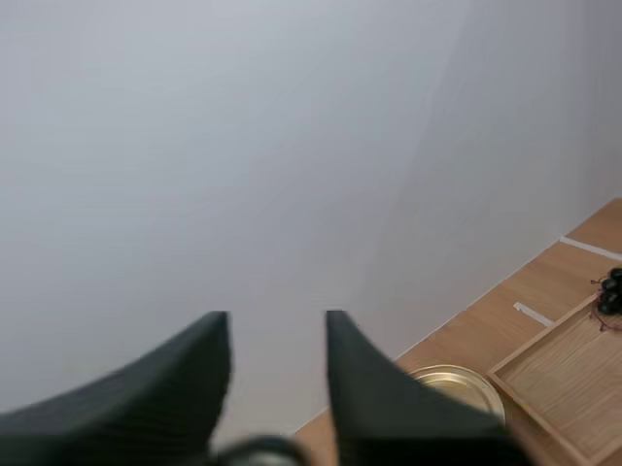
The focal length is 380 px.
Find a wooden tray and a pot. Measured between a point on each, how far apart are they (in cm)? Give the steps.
Wooden tray: at (559, 373), depth ~ 49.2 cm
Pot: at (458, 383), depth ~ 48.7 cm
Gap in the image plane ~ 13.5 cm
Depth gap = 49.2 - 48.7 = 0.5 cm
Distance = sqrt(gap in the image plane**2 + depth gap**2) = sqrt(13.5**2 + 0.5**2) = 13.5 cm
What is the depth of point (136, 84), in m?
0.430
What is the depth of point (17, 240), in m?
0.442
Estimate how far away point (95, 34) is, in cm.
40.5
